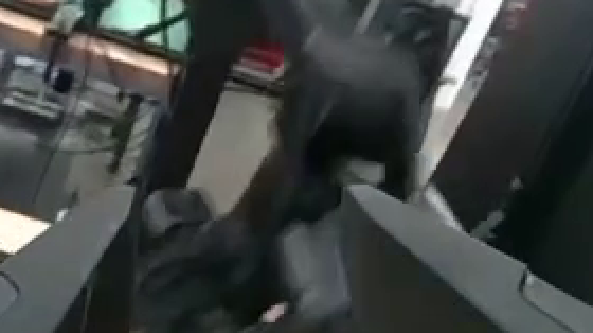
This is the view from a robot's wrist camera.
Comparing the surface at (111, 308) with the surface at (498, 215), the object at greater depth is the surface at (498, 215).
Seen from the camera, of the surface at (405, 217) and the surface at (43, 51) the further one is the surface at (43, 51).
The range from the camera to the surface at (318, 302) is thirty-seven centimetres.
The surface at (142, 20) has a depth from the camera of one hundred ninety-three centimetres.
